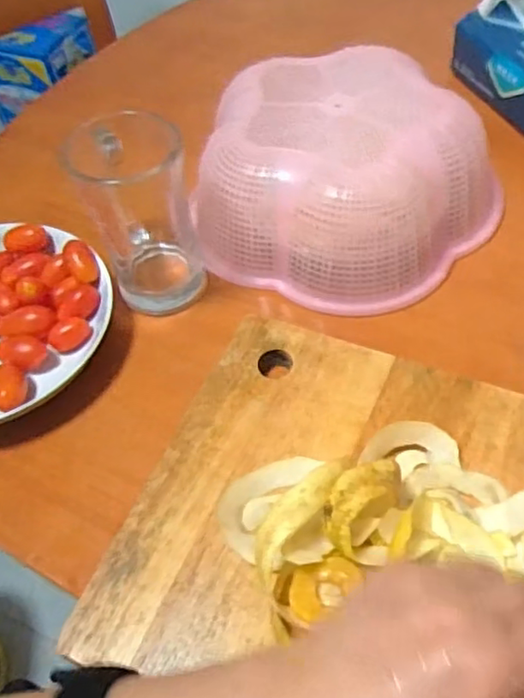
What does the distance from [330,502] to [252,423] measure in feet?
0.326

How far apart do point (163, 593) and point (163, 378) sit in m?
0.164

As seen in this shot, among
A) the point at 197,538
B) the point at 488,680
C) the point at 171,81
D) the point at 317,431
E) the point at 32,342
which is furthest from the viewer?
the point at 171,81

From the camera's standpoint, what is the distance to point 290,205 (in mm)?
448

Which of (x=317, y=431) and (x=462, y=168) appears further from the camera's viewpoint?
(x=462, y=168)

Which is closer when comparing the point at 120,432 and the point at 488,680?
the point at 488,680

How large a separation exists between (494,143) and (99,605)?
520mm

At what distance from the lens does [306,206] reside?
0.444m

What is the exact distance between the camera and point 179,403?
1.480 feet

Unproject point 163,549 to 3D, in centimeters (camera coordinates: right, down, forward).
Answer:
(-5.7, 11.7, 36.1)

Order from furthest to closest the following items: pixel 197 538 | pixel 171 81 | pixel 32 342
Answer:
pixel 171 81, pixel 32 342, pixel 197 538

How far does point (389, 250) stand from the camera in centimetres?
45.7

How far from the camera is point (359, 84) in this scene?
1.648ft

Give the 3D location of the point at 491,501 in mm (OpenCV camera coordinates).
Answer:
(135, 90, 363)

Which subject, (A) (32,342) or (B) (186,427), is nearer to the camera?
(B) (186,427)

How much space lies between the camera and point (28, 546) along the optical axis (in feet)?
1.276

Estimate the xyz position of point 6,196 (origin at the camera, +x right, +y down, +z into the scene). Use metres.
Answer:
(-0.224, -0.133, 0.560)

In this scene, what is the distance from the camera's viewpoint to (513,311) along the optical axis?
1.521ft

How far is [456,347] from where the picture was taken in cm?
44.9

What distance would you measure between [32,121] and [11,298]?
22.4 centimetres

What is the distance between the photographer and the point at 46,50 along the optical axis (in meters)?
1.650

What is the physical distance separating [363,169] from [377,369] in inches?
5.54

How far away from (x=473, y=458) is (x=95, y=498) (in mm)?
243
